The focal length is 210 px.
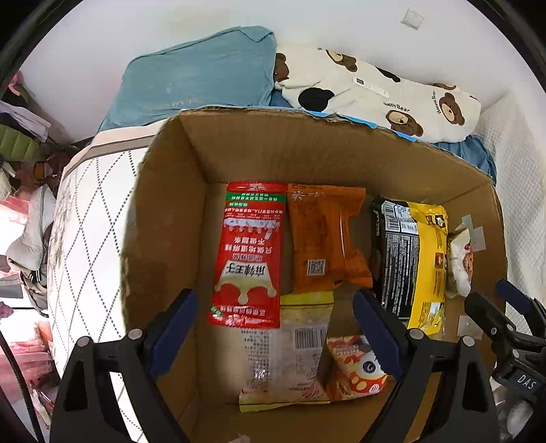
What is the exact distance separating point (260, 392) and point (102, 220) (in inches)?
9.83

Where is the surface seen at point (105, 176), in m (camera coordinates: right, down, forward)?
(-0.213, -0.069, 0.198)

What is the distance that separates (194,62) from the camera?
22.92 inches

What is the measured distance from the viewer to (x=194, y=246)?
0.567ft

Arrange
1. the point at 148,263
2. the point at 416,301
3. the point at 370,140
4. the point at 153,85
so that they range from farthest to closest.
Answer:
the point at 153,85, the point at 416,301, the point at 370,140, the point at 148,263

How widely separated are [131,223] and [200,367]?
0.16 meters

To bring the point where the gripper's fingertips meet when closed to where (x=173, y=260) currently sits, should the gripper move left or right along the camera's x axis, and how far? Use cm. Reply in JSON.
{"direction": "left", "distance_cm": 7.0}

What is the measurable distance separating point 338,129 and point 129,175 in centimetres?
22.6

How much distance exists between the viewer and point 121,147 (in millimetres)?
206

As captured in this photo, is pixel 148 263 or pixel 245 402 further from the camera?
pixel 245 402

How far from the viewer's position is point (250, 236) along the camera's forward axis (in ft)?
0.59

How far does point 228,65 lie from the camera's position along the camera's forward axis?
1.940ft

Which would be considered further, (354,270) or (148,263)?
(354,270)

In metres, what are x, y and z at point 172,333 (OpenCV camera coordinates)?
(-0.044, 0.045, 0.076)

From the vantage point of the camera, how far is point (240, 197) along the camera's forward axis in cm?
19.5

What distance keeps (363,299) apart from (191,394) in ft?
0.57

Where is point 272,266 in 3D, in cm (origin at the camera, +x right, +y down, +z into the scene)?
(0.0, 3.0, 17.1)

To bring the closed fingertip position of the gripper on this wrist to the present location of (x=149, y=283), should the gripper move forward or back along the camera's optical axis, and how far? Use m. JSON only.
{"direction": "back", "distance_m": 0.026}

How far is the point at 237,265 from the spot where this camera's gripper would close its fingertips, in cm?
4.9

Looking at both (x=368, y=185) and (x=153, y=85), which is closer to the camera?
(x=368, y=185)

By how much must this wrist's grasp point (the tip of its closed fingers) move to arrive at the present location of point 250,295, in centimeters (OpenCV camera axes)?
(-1.8, 1.8, 3.1)

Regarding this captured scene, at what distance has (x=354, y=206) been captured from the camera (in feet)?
0.62

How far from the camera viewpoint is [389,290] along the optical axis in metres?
0.18

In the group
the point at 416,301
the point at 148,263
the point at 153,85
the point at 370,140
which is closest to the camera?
the point at 148,263

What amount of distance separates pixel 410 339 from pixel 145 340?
0.10 metres

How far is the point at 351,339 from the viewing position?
159 millimetres
